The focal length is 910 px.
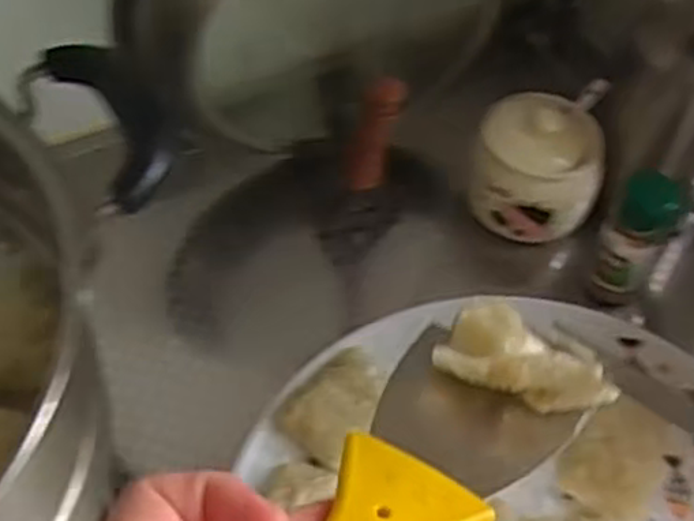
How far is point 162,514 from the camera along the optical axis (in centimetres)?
23.4

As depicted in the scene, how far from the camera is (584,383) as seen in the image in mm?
329

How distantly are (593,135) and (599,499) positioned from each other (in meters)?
0.288

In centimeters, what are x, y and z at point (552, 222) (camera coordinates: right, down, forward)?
(16.7, -3.0, 73.5)

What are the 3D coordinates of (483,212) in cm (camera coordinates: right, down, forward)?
(11.4, -4.0, 75.9)

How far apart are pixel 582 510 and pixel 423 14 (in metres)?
0.383

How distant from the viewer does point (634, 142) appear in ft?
2.401

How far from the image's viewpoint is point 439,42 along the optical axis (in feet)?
2.344

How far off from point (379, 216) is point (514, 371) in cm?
45.6

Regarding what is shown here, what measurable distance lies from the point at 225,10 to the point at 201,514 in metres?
0.474

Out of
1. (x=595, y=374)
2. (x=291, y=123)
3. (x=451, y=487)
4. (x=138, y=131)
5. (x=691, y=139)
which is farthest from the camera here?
(x=291, y=123)

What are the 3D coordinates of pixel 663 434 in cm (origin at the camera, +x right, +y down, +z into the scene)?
(22.1, 12.2, 63.4)

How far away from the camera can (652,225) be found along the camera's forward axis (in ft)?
2.188

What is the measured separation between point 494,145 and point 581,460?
253mm

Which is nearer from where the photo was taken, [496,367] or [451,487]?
[451,487]

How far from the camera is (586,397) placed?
1.086ft

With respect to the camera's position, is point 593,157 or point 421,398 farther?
point 593,157

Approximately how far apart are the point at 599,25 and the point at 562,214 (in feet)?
0.794

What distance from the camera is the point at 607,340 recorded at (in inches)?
26.96

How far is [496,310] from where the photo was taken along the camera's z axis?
0.371m

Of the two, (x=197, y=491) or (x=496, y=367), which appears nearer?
(x=197, y=491)

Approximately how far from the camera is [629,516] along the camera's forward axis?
607 mm

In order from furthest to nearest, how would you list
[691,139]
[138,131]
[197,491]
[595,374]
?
1. [691,139]
2. [138,131]
3. [595,374]
4. [197,491]
